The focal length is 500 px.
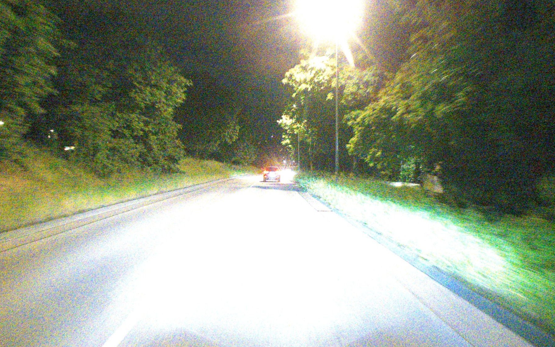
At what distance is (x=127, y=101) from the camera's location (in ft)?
79.0

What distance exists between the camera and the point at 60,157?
2126 cm

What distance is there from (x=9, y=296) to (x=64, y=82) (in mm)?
17490

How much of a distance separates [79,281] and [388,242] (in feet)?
19.3

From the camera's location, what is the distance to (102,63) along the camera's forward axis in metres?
22.3

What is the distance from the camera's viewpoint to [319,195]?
2402 centimetres

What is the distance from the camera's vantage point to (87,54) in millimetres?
22081

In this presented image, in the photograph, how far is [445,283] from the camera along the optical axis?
22.0 ft

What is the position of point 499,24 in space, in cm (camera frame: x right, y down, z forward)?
(329, -210, 731)

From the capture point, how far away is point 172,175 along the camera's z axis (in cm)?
2859

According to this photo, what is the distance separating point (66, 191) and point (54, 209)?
12.2 ft

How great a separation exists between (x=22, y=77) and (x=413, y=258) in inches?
380

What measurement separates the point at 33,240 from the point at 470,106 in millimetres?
8610

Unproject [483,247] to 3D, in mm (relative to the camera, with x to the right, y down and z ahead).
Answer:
(2539, 866, 6122)

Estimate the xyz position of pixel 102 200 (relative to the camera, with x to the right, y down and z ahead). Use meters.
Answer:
(-5.63, 0.82, 16.01)

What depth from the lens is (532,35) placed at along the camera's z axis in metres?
7.10

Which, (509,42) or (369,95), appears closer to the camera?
(509,42)

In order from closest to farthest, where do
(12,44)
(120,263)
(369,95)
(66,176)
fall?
(120,263) < (12,44) < (66,176) < (369,95)

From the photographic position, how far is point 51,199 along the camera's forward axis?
41.1 ft

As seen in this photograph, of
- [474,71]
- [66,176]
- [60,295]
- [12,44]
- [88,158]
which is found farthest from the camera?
[88,158]

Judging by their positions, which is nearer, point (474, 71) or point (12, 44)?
point (474, 71)

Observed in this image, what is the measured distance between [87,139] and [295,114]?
31430 millimetres

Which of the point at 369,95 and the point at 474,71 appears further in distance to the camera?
the point at 369,95
